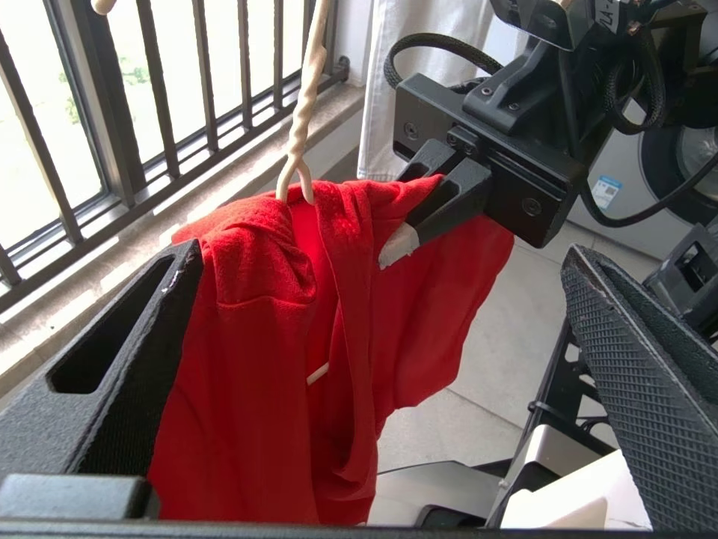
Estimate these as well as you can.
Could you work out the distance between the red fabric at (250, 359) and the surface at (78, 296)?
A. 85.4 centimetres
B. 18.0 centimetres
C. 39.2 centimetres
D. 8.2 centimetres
A
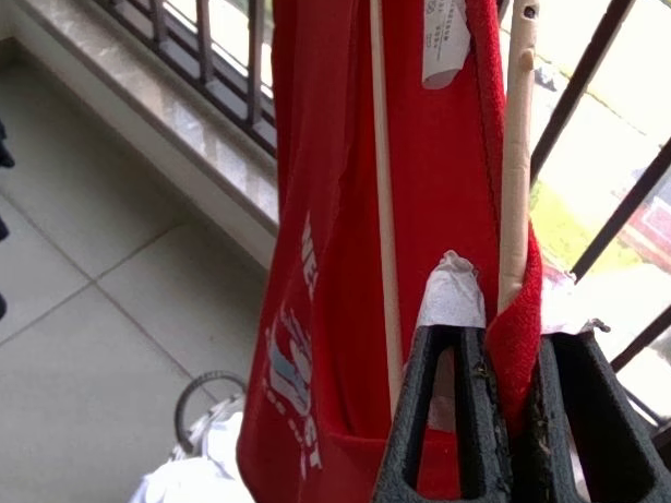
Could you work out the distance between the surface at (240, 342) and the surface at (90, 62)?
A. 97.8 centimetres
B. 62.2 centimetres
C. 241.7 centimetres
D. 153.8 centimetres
B
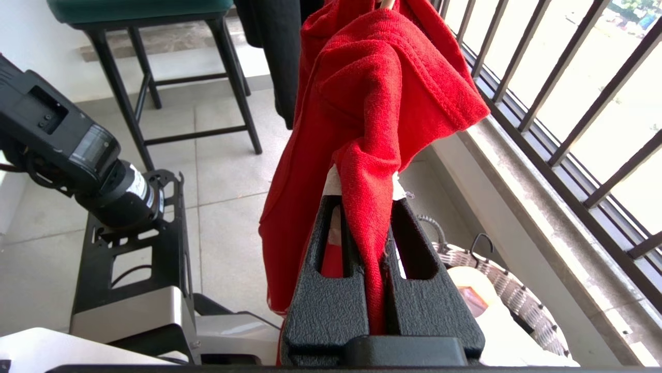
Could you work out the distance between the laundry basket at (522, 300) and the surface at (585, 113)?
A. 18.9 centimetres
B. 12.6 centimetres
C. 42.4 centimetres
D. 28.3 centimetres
C
